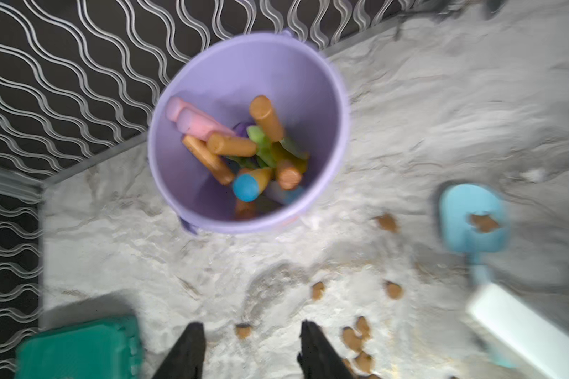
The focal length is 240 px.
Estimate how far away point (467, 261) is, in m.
0.31
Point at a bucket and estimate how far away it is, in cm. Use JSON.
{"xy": [251, 73], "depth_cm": 29.5}
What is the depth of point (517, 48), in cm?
36.2
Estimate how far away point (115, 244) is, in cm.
44.7
